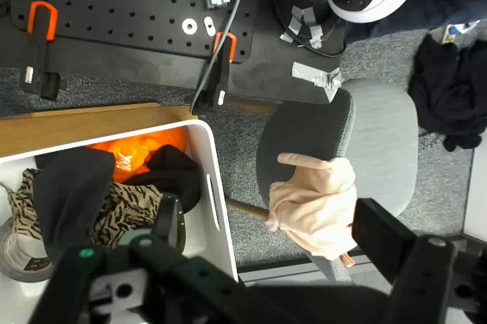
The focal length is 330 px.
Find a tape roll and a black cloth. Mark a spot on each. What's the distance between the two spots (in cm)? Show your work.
Tape roll: pixel (25, 268), depth ≈ 55.1 cm
Black cloth: pixel (173, 176), depth ≈ 54.7 cm
Offset in the image plane ≈ 29.1 cm
Depth offset = 55.1 - 54.7 = 0.4 cm
Distance = √(offset in the image plane² + depth offset²) = √(29.1² + 0.4²) = 29.1 cm
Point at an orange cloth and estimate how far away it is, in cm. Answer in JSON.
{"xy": [133, 150], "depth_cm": 54.4}
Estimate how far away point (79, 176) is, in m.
0.49
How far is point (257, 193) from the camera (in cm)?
140.6
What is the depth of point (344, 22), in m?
0.49
